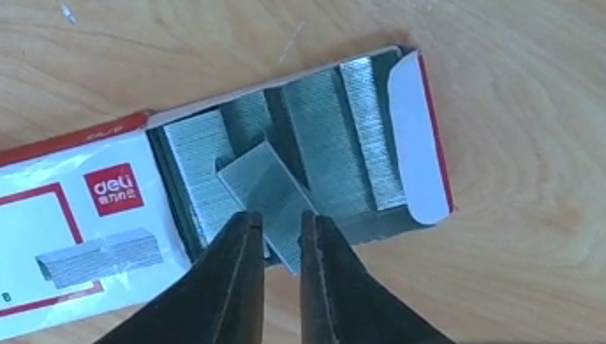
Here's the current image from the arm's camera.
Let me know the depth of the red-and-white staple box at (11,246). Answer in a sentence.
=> Relative to the camera, the red-and-white staple box at (11,246) sits at a depth of 15.8 centimetres.
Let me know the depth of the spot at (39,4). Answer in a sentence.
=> Relative to the camera, the spot at (39,4) sits at a depth of 15.1 centimetres.
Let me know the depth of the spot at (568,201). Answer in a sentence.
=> Relative to the camera, the spot at (568,201) sits at a depth of 17.7 centimetres.
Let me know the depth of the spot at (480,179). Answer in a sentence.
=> Relative to the camera, the spot at (480,179) sits at a depth of 17.3 centimetres.
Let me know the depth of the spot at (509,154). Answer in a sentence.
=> Relative to the camera, the spot at (509,154) sits at a depth of 17.2 centimetres.
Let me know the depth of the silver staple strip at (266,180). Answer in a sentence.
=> Relative to the camera, the silver staple strip at (266,180) sits at a depth of 15.9 centimetres.
